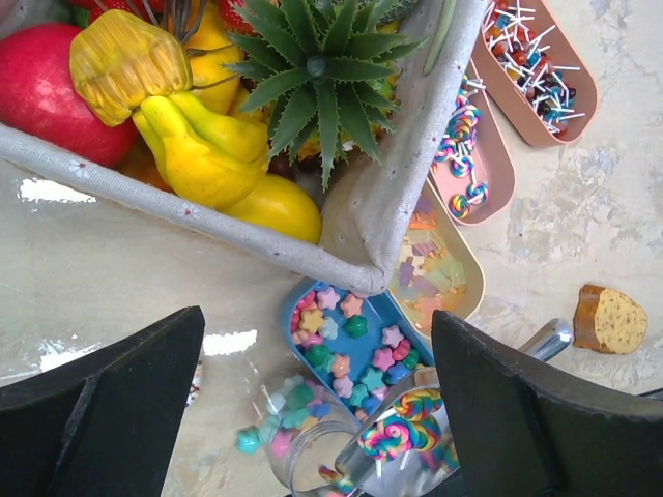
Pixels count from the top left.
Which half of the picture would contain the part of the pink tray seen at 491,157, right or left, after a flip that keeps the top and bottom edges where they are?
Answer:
Left.
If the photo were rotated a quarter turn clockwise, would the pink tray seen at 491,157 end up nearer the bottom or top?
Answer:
Bottom.
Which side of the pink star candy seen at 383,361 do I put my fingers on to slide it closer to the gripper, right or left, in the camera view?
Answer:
Right.
